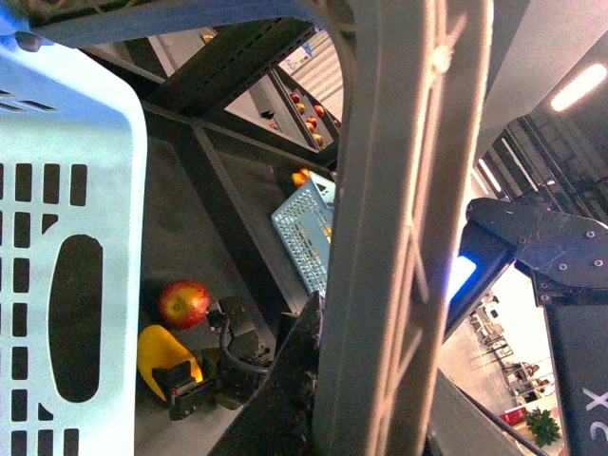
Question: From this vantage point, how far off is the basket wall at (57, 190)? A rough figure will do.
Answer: 22 cm.

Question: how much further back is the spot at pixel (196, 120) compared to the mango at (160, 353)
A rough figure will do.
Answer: 36 cm.

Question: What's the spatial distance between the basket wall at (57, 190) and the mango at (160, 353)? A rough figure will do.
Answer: 34 cm.

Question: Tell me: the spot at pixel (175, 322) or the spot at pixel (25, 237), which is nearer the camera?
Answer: The spot at pixel (25, 237).

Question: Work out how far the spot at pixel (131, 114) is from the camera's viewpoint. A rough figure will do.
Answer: 22 cm.

